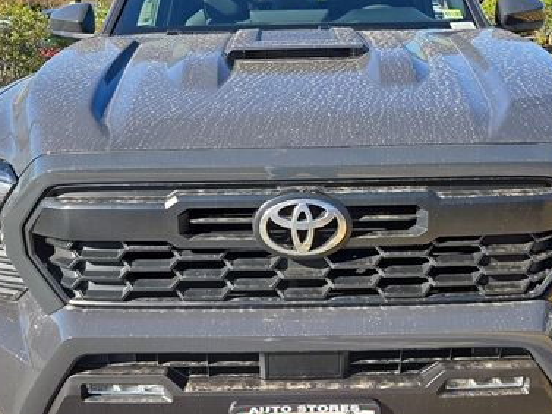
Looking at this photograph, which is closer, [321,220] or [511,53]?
[321,220]

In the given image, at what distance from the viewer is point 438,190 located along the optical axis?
64.3 inches

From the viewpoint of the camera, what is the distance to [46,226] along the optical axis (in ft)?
5.44

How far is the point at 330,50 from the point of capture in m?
2.24

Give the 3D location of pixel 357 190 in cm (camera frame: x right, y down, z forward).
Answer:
(19, -4, 163)

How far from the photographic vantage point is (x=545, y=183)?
1640 mm

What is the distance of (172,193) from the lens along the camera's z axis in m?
1.63

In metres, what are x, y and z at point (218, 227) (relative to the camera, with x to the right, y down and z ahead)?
(-0.14, 0.05, 1.65)

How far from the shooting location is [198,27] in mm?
2971

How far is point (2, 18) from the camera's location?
7.23 meters

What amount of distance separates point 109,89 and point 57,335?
2.42 ft

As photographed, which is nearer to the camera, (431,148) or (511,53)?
(431,148)

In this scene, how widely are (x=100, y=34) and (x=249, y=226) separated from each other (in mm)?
1730

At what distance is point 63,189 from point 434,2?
217cm

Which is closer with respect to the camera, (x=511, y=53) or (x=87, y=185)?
(x=87, y=185)

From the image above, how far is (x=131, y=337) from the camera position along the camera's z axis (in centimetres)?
162

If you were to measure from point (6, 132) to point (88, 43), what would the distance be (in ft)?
3.23

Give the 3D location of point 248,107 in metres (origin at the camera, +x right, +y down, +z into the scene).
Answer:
(-0.07, -0.26, 1.80)

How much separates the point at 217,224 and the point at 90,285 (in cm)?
35

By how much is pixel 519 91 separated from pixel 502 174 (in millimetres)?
383

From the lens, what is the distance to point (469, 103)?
1815 millimetres
